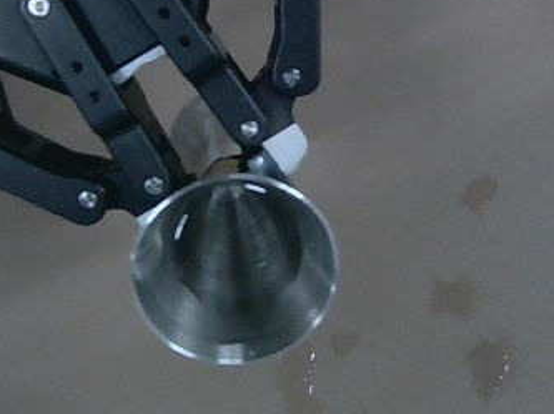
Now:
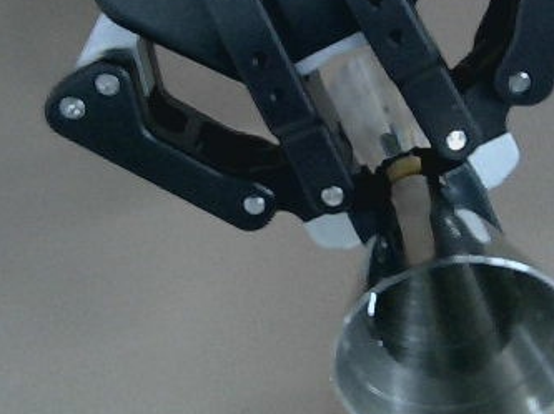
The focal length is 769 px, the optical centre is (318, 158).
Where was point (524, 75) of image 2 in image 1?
[296, 71]
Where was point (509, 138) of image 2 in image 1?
[297, 128]
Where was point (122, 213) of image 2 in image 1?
[9, 307]
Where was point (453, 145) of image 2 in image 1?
[247, 132]
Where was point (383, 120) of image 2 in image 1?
[198, 138]
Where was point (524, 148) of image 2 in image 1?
[379, 206]
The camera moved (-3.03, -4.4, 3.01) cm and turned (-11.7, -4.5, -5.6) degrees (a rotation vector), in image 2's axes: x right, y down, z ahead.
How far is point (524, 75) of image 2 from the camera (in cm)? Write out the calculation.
In image 1: (296, 71)
Lens distortion: small
Corrected for the turn = (296, 71) rotated by (11.7, 4.5, 5.6) degrees = (374, -93)
Parallax in y = -93 - 75 = -168 px
Pixels from centre = -93 - 158 = -251 px
Depth = (focal length × move down - pixels from centre × move ahead) / parallax = (769 × (-4.4) - (-251) × 3.01) / (-168) = (-3383.6 - (-755.51)) / (-168) = -2628.09 / (-168) = 15.6 cm
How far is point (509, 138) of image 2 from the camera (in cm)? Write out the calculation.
In image 1: (297, 128)
Lens distortion: small
Corrected for the turn = (297, 128) rotated by (11.7, 4.5, 5.6) degrees = (369, -32)
Parallax in y = -32 - 138 = -170 px
Pixels from centre = -32 - 158 = -190 px
Depth = (focal length × move down - pixels from centre × move ahead) / parallax = (769 × (-4.4) - (-190) × 3.01) / (-170) = (-3383.6 - (-571.9)) / (-170) = -2811.7 / (-170) = 16.5 cm
